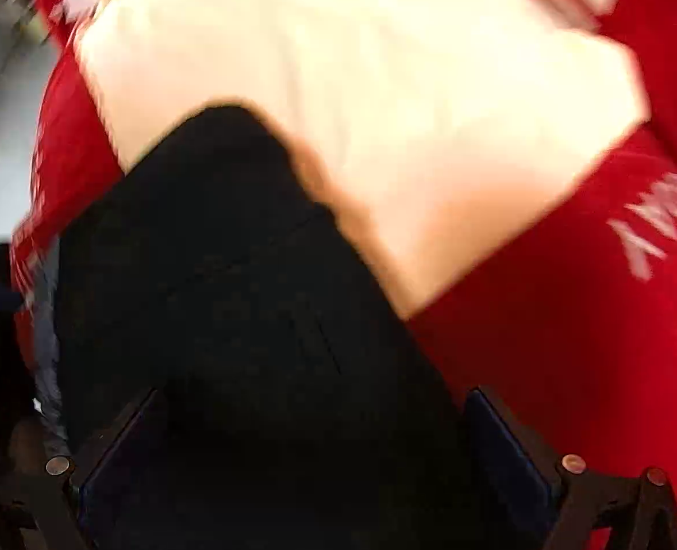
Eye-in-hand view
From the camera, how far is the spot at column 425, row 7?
around 7.1 in
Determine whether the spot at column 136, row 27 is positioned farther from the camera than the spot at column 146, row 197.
yes
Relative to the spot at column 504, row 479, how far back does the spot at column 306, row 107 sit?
around 3.2 in
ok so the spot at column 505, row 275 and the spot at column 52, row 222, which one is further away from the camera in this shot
the spot at column 52, row 222
